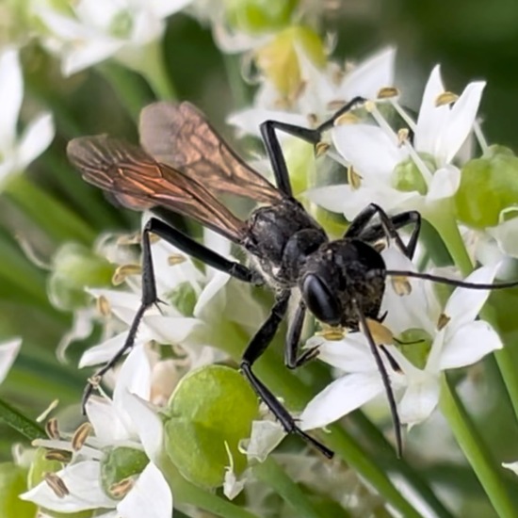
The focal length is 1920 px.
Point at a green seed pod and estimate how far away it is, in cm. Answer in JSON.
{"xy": [209, 424], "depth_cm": 9.1}
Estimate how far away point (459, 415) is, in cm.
9.2
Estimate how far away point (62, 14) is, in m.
0.119
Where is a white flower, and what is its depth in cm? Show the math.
Pixel: (412, 380)
Edges: (301, 417), (495, 268)
Apparent span = √((495 - 301)² + (417 - 268)²) = 245 px
Physical span ≈ 1.2 cm
Distance from the camera = focal length · physical span / apparent span = 1920 · 1.2 / 245 = 9.4 cm
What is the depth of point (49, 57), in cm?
12.8
